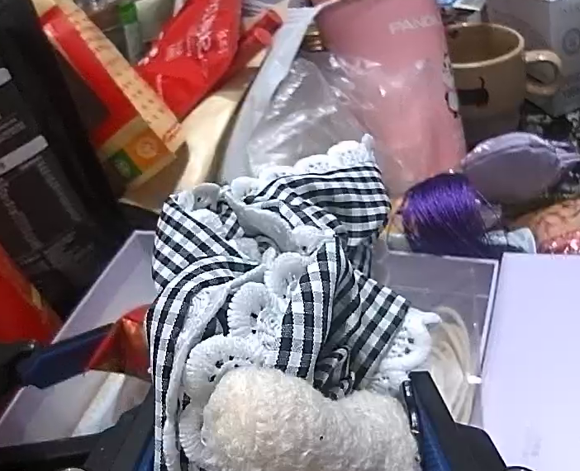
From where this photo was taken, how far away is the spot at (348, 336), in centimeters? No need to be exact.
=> 11 cm.
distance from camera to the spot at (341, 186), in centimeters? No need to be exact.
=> 13 cm.
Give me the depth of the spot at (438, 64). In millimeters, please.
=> 284 mm.
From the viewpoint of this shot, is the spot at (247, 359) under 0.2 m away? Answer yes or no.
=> Yes.
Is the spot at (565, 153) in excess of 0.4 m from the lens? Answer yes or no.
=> No.
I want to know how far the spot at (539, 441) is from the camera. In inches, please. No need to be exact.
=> 6 in.
